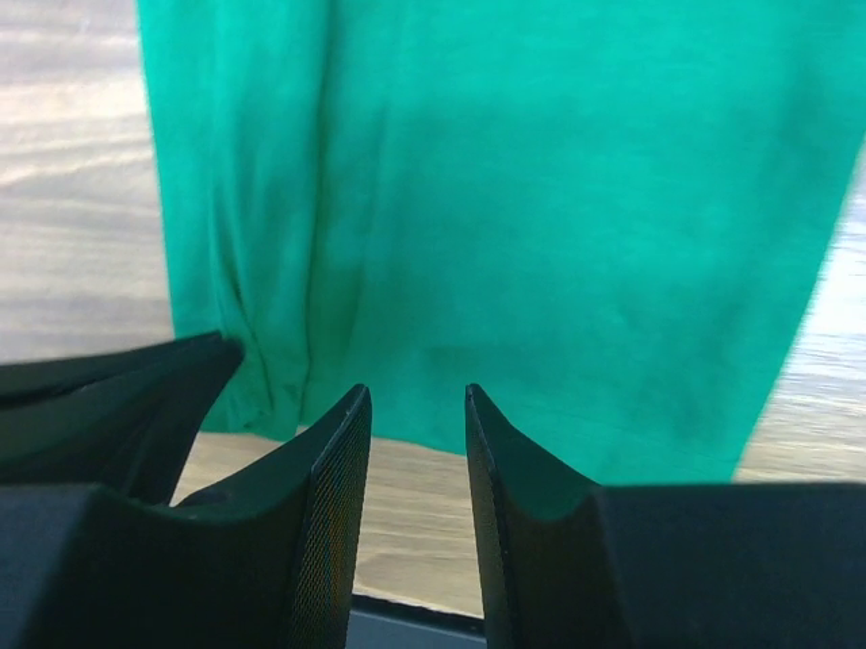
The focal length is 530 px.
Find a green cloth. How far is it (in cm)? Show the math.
Pixel: (560, 203)
Opposite edges: (165, 241), (827, 241)
Apparent size = 827 - 165 = 662 px
Physical size ≈ 21.5 cm
Distance = focal length · physical size / apparent size = 530 · 21.5 / 662 = 17.2 cm
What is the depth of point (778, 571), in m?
0.030
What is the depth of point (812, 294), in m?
0.152
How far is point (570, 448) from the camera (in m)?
0.186
